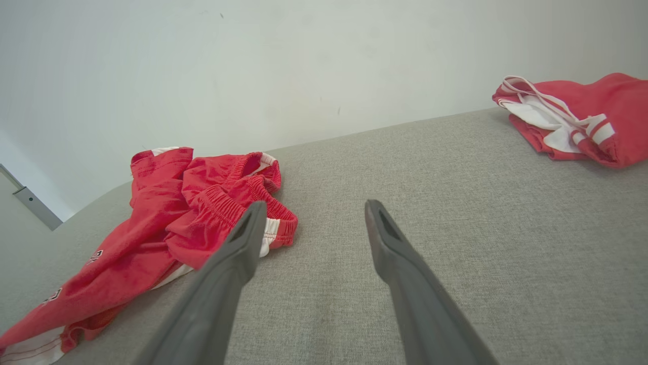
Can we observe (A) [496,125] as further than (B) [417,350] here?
Yes

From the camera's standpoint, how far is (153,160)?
355 mm

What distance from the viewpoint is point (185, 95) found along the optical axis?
61.8cm

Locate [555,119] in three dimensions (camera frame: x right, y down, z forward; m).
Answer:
(0.236, -0.085, 0.242)

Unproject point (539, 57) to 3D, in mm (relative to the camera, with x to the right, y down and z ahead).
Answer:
(420, -285, 458)

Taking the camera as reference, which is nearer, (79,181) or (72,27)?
(72,27)

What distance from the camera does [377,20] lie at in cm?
47.3

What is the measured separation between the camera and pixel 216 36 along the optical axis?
53.3 centimetres

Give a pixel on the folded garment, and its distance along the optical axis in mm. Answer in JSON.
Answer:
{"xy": [567, 118], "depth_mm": 230}

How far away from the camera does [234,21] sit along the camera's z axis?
0.511 meters

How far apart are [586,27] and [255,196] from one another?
66.1cm

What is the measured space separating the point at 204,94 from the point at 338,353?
65.9 centimetres

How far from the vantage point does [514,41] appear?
1.487ft

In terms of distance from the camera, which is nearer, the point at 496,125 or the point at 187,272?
the point at 187,272

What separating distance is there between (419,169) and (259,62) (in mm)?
465

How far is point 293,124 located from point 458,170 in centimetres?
45.3

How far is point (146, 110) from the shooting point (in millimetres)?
656

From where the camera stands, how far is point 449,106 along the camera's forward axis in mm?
538
